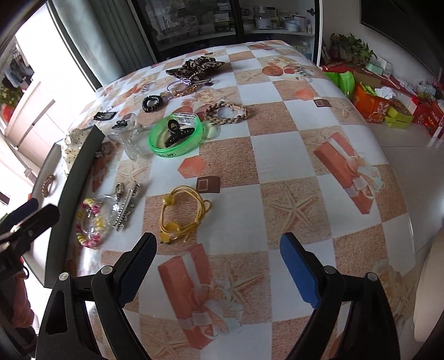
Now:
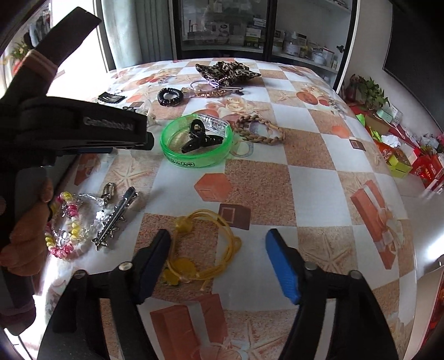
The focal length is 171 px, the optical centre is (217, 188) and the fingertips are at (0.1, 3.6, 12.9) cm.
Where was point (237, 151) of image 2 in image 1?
[207, 135]
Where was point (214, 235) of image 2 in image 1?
[194, 201]
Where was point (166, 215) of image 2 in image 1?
[161, 194]
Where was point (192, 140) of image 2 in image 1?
[171, 136]
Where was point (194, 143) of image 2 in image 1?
[173, 137]
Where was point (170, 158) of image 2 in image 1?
[157, 153]
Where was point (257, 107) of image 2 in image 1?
[225, 93]
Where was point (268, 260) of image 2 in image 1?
[236, 213]
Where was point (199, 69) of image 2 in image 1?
[170, 74]
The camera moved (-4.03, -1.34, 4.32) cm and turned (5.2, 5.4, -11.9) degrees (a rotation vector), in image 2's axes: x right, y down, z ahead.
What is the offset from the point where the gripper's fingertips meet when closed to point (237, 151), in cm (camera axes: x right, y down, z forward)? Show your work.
In image 1: (207, 135)
Lens distortion: small
Without the rotation = (207, 135) rotated by (-5.2, -5.4, 11.9) degrees = (201, 149)
Disparity in x = 201 - 237 = -36 px
Pixels from centre = 201 - 217 = -16 px
Depth = (focal length · move right - pixels from centre · move ahead) / disparity = (171 · (-4.03) - (-16) · 4.32) / (-36) = (-689.13 - (-69.12)) / (-36) = -620.01 / (-36) = 17.2 cm
Right of the camera ≈ 2.0 cm
Down from the camera ≈ -3.9 cm
From the fingertips = (right, down, depth) - fingertips = (2.0, -3.9, 17.2) - (0.1, 3.6, 12.9) = (1.9, -7.5, 4.3) cm
Between the fingers? no
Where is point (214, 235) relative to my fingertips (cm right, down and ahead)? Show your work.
In image 1: (194, 201)
Lens distortion: small
Without the rotation = (194, 201) rotated by (-5.2, -5.4, 11.9) degrees = (173, 210)
Disparity in x = 173 - 214 = -41 px
Pixels from centre = 173 - 217 = -44 px
Depth = (focal length · move right - pixels from centre · move ahead) / disparity = (171 · (-4.03) - (-44) · 4.32) / (-41) = (-689.13 - (-190.08)) / (-41) = -499.05 / (-41) = 12.2 cm
Right of the camera = (x - centre x) · depth / focal length = (214 - 217) · 12.2 / 171 = -0.2 cm
Down from the camera = (y - centre y) · depth / focal length = (235 - 188) · 12.2 / 171 = 3.4 cm
From the fingertips = (right, down, depth) - fingertips = (-0.2, 3.4, 12.2) - (0.1, 3.6, 12.9) = (-0.3, -0.2, -0.7) cm
Between the fingers? yes
